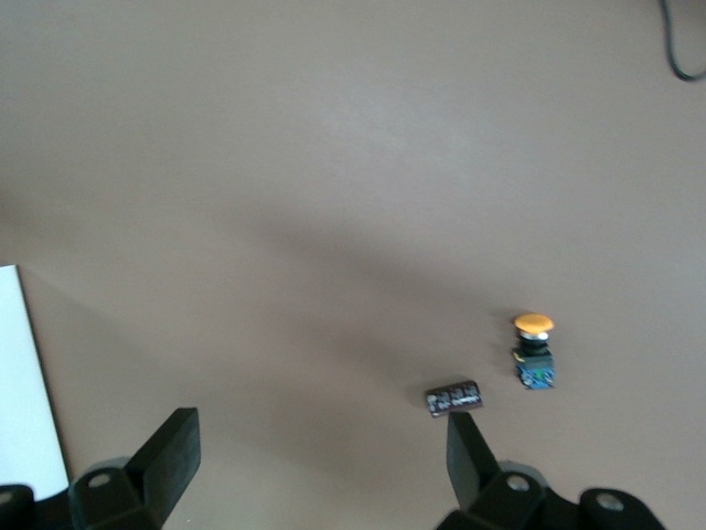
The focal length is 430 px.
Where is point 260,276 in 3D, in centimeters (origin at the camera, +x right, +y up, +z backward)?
(-11.3, -1.2, -51.1)

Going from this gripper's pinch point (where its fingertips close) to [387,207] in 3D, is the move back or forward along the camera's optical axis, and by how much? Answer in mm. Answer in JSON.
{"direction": "forward", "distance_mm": 321}

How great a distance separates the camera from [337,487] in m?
0.555

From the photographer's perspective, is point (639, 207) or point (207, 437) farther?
point (207, 437)

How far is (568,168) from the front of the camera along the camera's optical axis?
0.461 meters

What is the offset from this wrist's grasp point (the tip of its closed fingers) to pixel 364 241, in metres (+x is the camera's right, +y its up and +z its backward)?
(0.021, 0.089, -0.330)

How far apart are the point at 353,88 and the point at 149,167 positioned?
0.254 metres

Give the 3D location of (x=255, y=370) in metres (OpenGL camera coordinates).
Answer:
(-0.126, -0.130, -0.534)

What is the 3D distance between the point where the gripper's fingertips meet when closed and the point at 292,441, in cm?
42.4

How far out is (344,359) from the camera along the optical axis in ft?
1.711

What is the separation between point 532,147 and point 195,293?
16.69 inches

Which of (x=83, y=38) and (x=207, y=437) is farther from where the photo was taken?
(x=207, y=437)

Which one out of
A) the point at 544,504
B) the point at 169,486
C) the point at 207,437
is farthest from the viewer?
the point at 207,437

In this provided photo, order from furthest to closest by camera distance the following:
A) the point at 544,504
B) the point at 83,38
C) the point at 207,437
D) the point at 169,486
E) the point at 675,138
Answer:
1. the point at 207,437
2. the point at 83,38
3. the point at 675,138
4. the point at 169,486
5. the point at 544,504

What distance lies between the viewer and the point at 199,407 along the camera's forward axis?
55.0 centimetres

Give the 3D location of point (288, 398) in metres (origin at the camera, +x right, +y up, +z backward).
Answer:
(-0.085, -0.165, -0.537)

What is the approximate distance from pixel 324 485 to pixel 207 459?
159mm

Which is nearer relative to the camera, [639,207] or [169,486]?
[169,486]

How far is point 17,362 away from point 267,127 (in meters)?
0.419

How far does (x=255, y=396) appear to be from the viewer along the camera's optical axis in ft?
1.774

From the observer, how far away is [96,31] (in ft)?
1.557

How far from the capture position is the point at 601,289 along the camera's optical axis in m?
0.482

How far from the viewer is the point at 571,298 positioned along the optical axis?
19.14 inches

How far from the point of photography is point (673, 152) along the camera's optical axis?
45.0 centimetres

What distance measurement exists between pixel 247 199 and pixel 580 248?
1.255ft

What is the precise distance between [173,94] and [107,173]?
125 millimetres

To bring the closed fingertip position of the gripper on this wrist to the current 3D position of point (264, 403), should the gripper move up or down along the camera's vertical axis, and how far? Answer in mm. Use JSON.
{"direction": "down", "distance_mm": 114}
